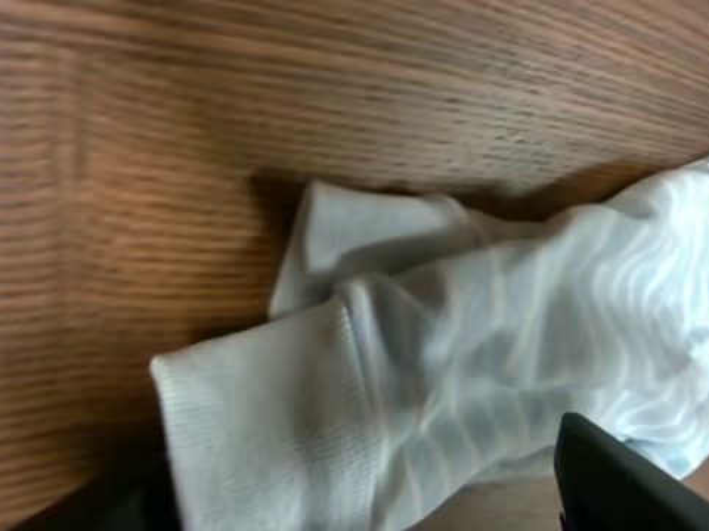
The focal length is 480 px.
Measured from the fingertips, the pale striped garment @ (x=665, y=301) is 11.1 cm away.
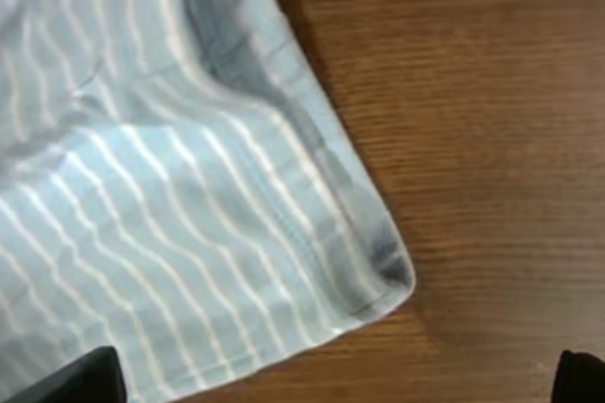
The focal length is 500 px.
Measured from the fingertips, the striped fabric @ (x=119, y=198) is 10.1 cm away.
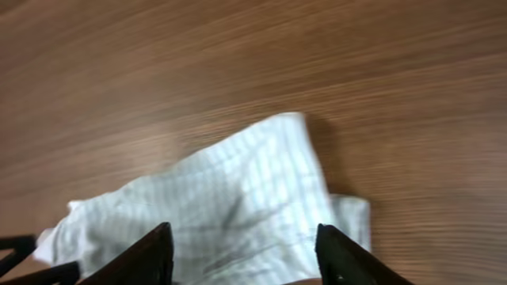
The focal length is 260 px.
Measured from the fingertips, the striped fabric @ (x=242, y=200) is 12.7 cm away.
